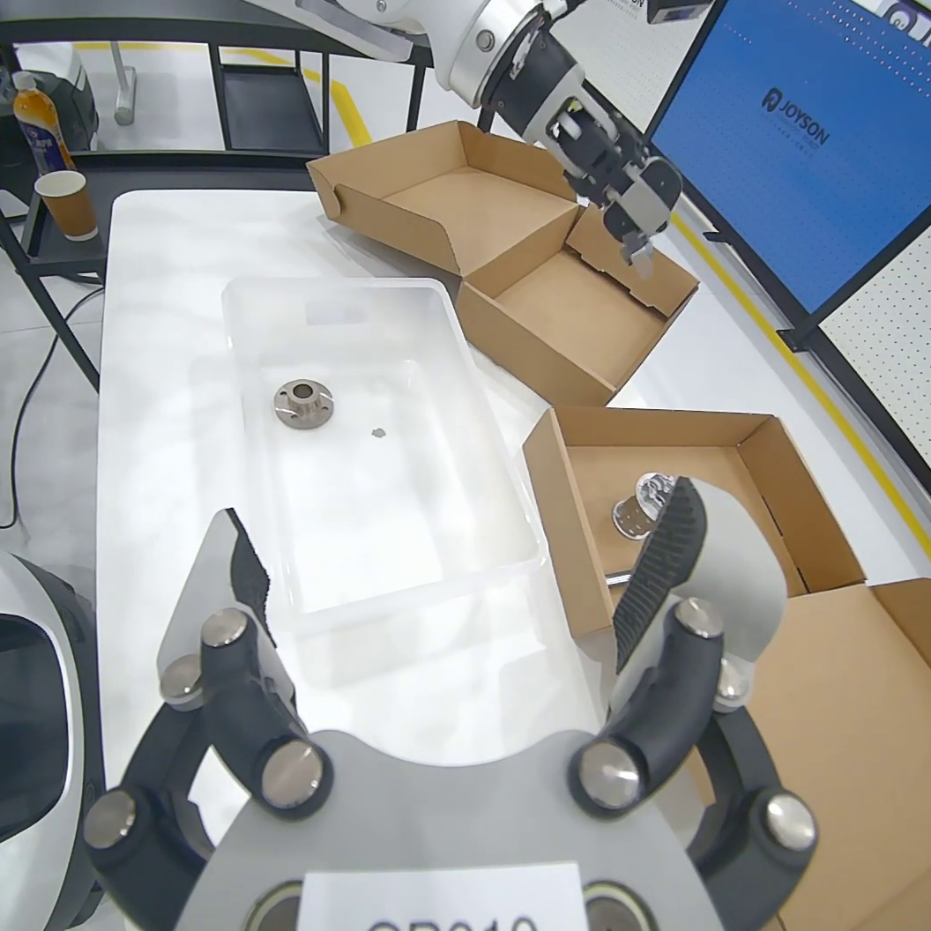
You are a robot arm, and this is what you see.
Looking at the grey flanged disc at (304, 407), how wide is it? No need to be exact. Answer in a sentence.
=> The grey flanged disc at (304, 407) has a width of 5 centimetres.
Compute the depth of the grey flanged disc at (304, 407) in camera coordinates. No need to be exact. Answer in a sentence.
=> From where the picture was taken, the grey flanged disc at (304, 407) is about 39 centimetres away.
